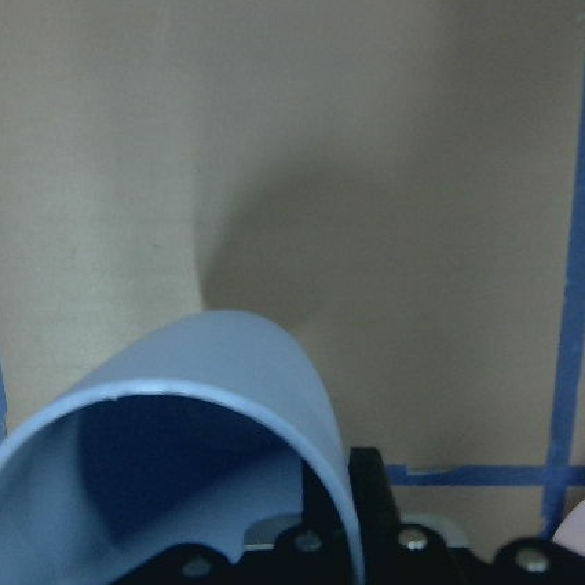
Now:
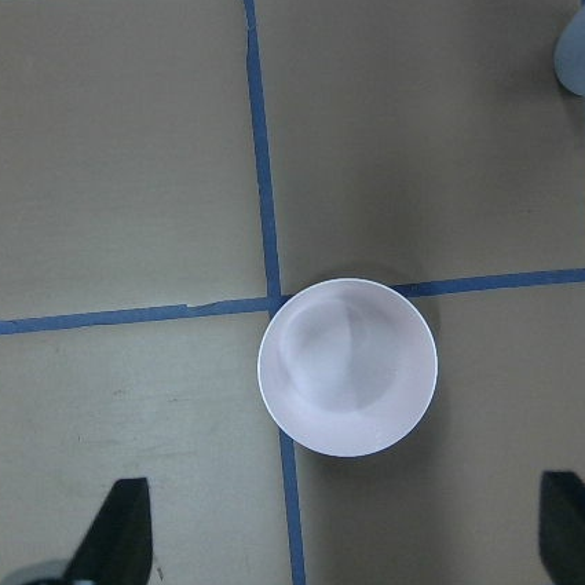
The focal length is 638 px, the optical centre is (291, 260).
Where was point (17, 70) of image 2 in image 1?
[141, 34]
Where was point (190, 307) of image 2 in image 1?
[411, 472]
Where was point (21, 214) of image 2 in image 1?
[137, 296]
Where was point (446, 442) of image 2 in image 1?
out of view
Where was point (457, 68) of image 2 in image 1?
out of view
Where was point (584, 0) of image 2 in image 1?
out of view
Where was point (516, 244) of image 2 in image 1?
out of view
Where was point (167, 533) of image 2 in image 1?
out of view
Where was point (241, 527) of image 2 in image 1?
out of view
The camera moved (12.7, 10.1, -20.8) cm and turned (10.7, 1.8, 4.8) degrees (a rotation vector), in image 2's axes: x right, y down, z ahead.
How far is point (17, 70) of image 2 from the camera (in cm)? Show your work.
Same point in image 1: (141, 34)
Lens distortion: small
Corrected for the turn = (141, 34) rotated by (-10.7, -1.8, -4.8) degrees = (114, 173)
Disparity in y = 173 - 70 = 103 px
Pixels from centre = 173 - 260 = -87 px
Depth = (focal length * move down - pixels from centre * move ahead) / disparity = (638 * 10.1 - (-87) * (-20.8)) / 103 = (6443.8 - 1809.6) / 103 = 4634.2 / 103 = 45.0 cm
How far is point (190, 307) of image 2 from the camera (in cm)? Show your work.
Same point in image 1: (411, 472)
Lens distortion: small
Corrected for the turn = (411, 472) rotated by (-10.7, -1.8, -4.8) degrees = (423, 602)
Disparity in y = 602 - 307 = 295 px
Pixels from centre = 602 - 260 = 342 px
Depth = (focal length * move down - pixels from centre * move ahead) / disparity = (638 * 10.1 - 342 * (-20.8)) / 295 = (6443.8 - (-7113.6)) / 295 = 13557.4 / 295 = 46.0 cm
